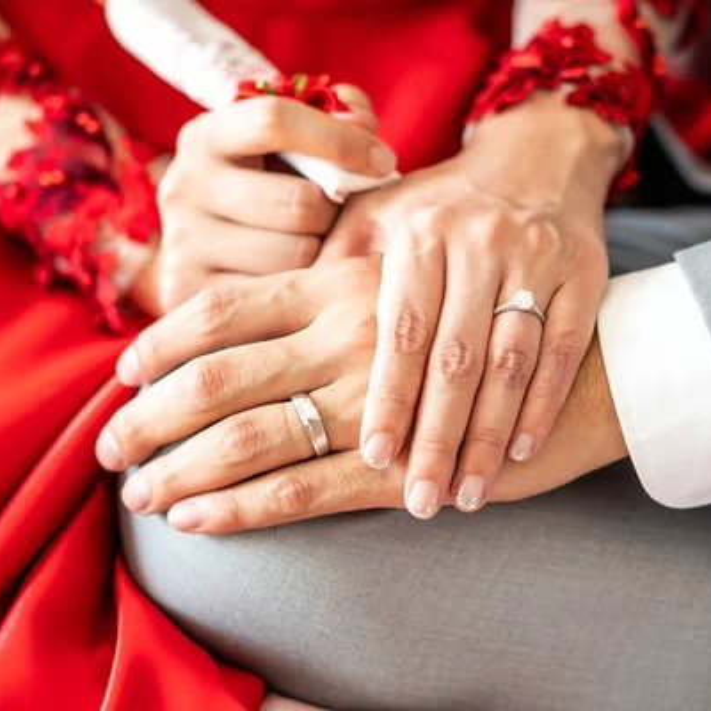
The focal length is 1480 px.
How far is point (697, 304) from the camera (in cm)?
48.2
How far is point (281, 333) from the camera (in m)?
0.510
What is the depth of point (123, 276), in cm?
57.5
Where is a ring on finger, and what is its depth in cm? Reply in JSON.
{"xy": [311, 422], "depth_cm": 48.2}
